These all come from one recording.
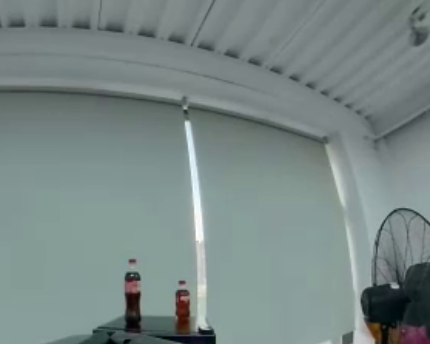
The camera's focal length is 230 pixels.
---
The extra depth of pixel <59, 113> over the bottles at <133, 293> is 0.61 m.
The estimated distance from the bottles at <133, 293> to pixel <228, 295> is 0.88 m.
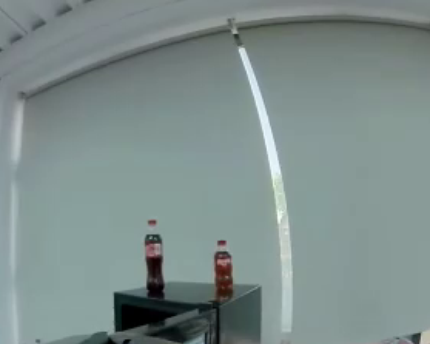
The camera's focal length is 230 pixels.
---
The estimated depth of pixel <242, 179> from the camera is 1.26 m.
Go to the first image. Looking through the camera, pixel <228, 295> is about 1.41 m away.
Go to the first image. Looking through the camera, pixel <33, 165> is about 1.07 m away.
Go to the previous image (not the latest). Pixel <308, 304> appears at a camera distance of 1.75 m.
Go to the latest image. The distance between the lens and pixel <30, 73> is 1.36 m.
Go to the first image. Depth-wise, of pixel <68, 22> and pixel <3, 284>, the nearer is pixel <3, 284>.
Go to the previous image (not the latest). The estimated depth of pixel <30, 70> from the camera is 1.21 m.
